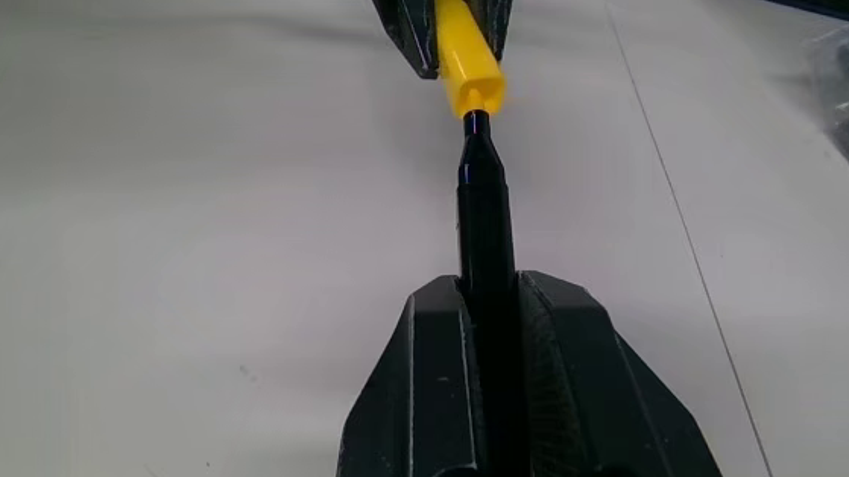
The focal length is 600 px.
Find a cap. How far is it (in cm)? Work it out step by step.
Position in the image: (468, 55)
Opposite edges: (439, 61), (486, 44)
Span in the image = sqrt((486 - 439)^2 + (61 - 44)^2) = 50 px
True span ≈ 1.0 cm
Distance = focal length * true span / span in the image = 600 * 1.0 / 50 = 12.0 cm
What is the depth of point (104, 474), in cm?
16.0
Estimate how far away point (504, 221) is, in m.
0.099
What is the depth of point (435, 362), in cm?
7.0
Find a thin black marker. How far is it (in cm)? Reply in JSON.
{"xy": [483, 213], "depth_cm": 9.9}
